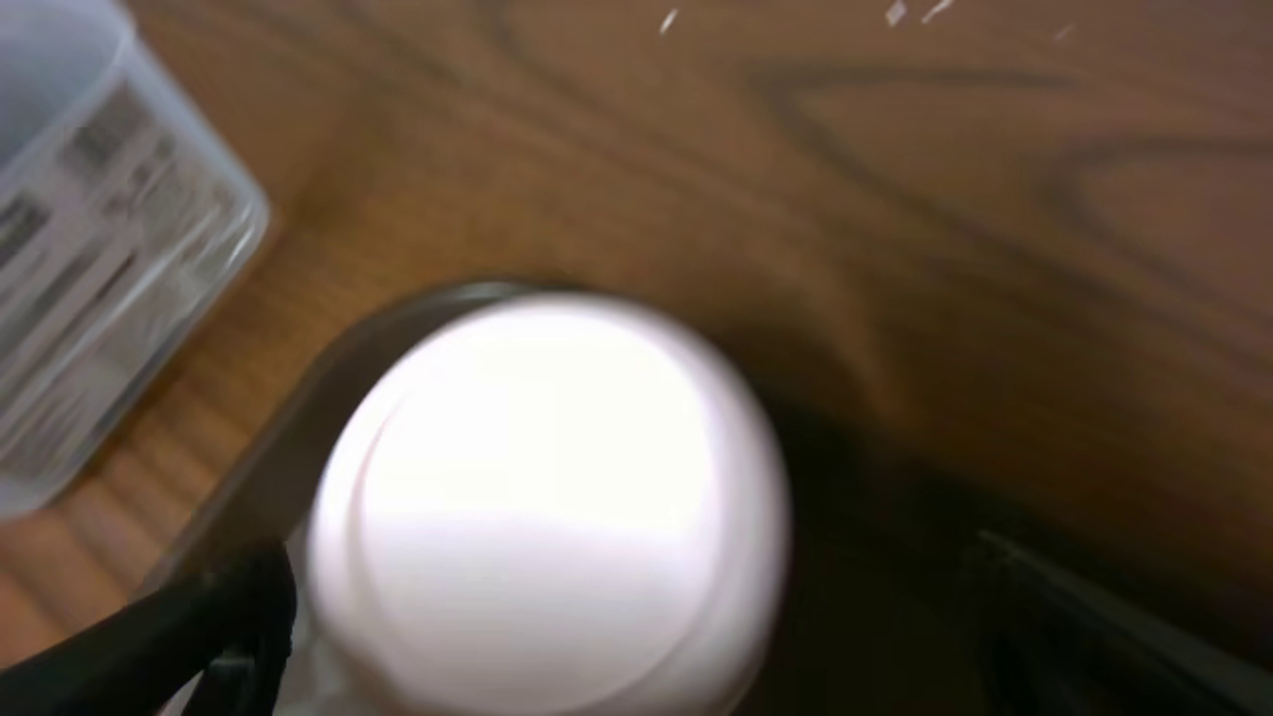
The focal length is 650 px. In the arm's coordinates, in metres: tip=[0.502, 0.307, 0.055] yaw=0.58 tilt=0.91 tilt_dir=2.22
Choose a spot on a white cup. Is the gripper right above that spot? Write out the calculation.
White cup: at (538, 496)
Where the gripper would land: (629, 591)
Gap right in the picture ≈ -0.008 m
Gap up in the picture ≈ 0.008 m
Picture right, in the arm's axes = (cos(yaw), sin(yaw)) = (cos(0.58), sin(0.58)) = (0.836, 0.548)
Picture up, in the arm's axes = (-sin(yaw), cos(yaw)) = (-0.548, 0.836)
Move = gap right × picture right + gap up × picture up = -0.008 × (0.836, 0.548) + 0.008 × (-0.548, 0.836) = (-0.011, 0.002) m
Target = tip + move = (0.502, 0.307) + (-0.011, 0.002) = (0.491, 0.309) m
Length of the move = √((-0.011)² + 0.002²) = 0.011 m
Lined up (within 0.02 m)? 0.011 < 0.02, so yes
